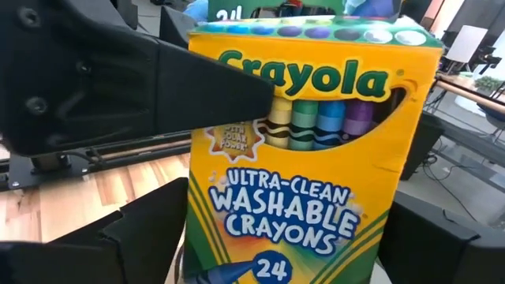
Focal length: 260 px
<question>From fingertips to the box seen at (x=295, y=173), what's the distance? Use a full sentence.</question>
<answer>Measured at the fingertips, my distance to the box seen at (x=295, y=173) is 1.2 inches.</answer>
